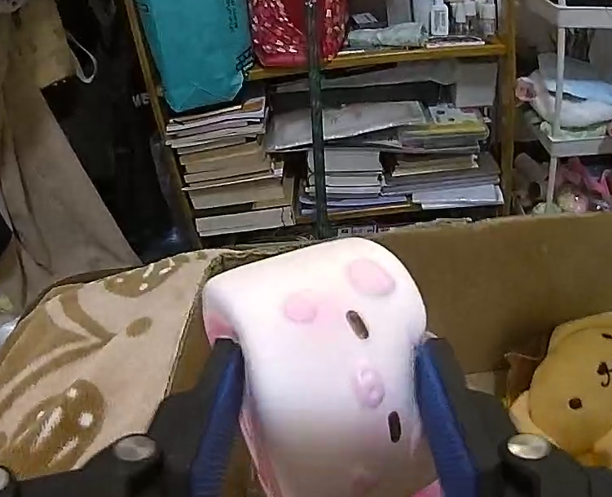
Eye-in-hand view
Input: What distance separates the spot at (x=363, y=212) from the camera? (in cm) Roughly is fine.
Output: About 104 cm
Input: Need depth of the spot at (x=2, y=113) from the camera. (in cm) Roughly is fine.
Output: About 77 cm
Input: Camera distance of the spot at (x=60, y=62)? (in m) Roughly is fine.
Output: About 0.83 m
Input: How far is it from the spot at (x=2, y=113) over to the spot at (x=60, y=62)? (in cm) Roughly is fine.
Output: About 15 cm
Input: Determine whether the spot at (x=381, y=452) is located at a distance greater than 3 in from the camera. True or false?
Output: True
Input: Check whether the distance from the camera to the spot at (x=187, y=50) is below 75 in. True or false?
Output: True
